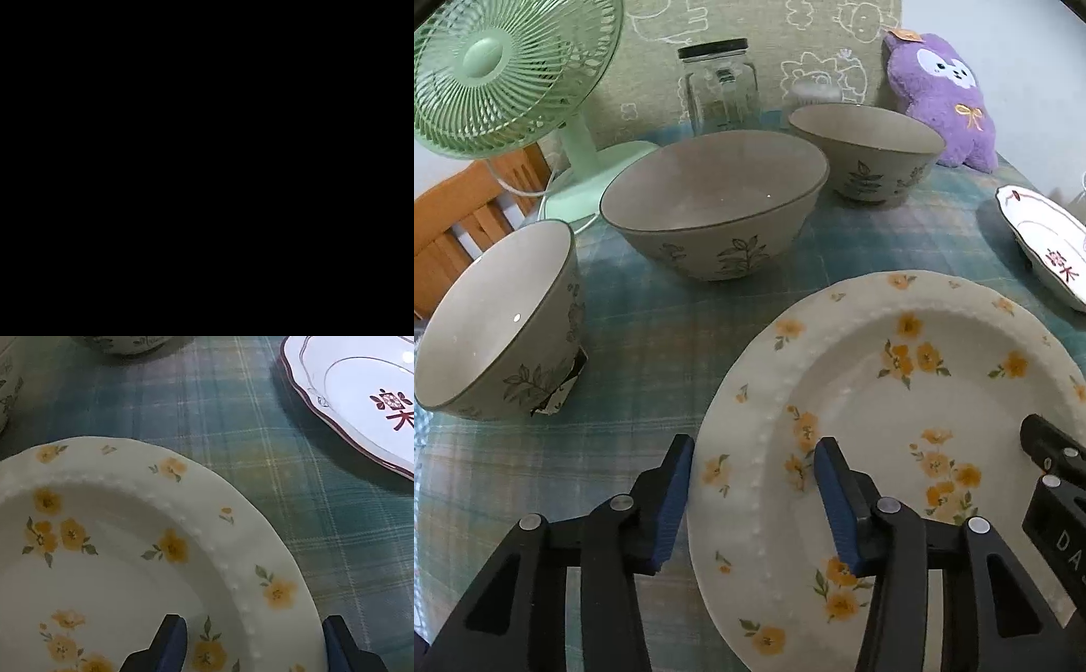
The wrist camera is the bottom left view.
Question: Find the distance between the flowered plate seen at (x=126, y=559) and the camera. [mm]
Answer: 138 mm

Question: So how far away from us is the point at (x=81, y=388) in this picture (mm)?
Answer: 218 mm

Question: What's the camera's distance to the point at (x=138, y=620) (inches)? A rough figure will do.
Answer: 5 in

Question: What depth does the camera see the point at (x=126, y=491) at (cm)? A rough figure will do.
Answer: 13 cm

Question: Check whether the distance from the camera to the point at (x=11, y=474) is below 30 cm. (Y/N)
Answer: Y

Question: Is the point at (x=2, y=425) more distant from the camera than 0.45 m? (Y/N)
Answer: N

